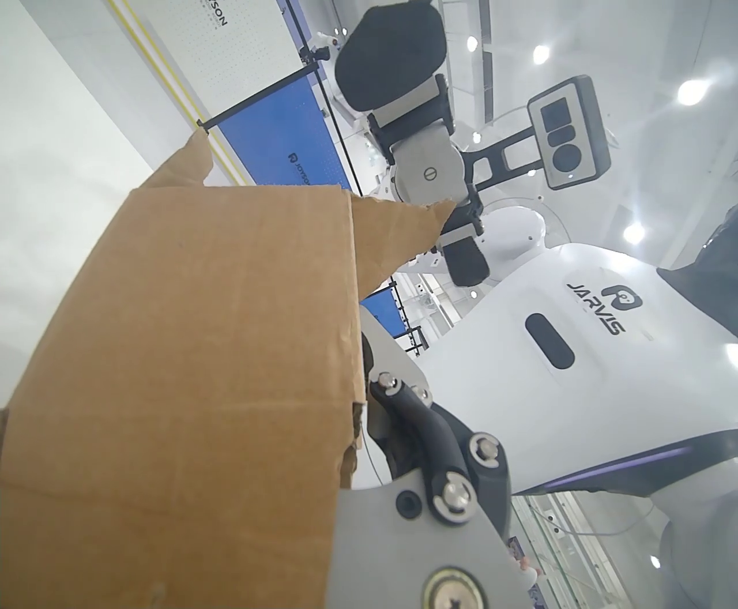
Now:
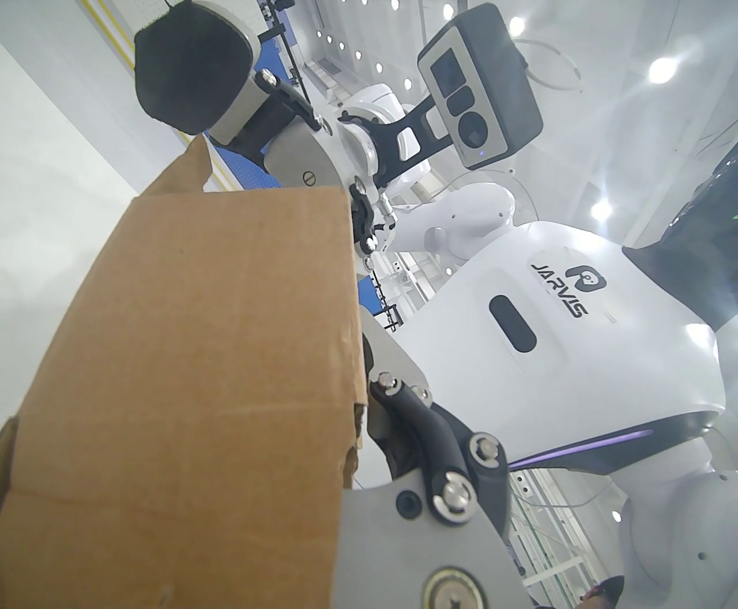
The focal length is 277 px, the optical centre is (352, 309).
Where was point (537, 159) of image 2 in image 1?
hidden
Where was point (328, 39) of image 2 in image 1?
hidden
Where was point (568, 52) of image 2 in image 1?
[594, 78]
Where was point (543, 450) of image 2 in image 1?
[580, 469]
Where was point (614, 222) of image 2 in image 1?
[649, 245]
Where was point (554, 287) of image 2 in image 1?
[591, 305]
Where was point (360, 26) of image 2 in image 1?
hidden
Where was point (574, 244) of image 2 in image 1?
[609, 264]
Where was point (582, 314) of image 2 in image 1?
[620, 331]
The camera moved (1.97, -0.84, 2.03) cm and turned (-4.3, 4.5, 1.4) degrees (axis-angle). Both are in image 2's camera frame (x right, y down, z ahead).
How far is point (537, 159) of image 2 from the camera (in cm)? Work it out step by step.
Match in image 1: hidden, so can't triangulate
Depth: about 414.9 cm
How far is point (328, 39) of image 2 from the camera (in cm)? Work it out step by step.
Match in image 1: hidden, so can't triangulate
Depth: about 578.7 cm
